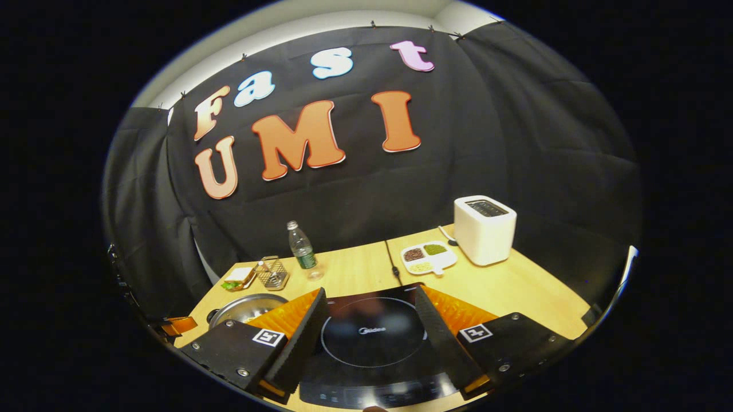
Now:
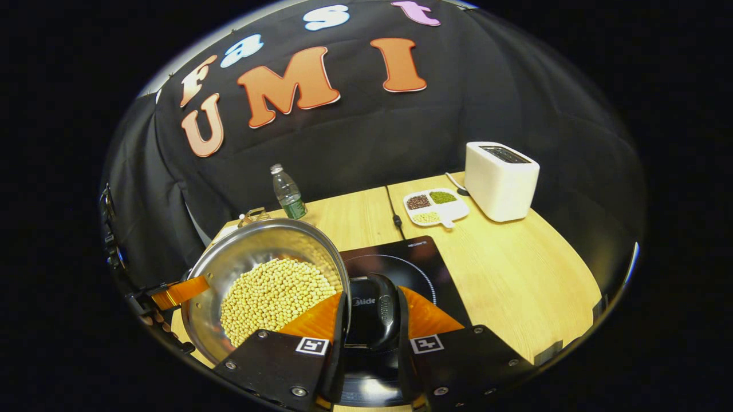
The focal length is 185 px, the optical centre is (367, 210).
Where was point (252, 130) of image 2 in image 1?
[265, 182]
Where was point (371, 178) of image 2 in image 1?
[373, 232]
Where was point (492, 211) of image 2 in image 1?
[476, 257]
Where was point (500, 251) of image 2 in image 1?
[484, 289]
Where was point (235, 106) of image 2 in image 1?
[249, 154]
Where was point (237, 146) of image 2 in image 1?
[250, 195]
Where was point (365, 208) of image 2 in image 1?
[368, 260]
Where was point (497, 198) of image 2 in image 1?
[480, 246]
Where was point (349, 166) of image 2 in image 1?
[352, 221]
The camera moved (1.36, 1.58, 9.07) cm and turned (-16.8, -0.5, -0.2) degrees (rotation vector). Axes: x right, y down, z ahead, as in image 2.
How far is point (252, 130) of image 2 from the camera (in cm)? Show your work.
In image 1: (265, 182)
Lens distortion: too large to triangulate
Depth by eye: about 58.2 cm
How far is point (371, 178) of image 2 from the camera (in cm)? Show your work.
In image 1: (373, 232)
Lens distortion: small
With the camera's turn undone = (373, 232) rotated by (16.8, 0.5, 0.2) degrees = (375, 177)
Shift in x = 375 - 371 = 4 px, too small to triangulate
Depth by eye: about 78.3 cm
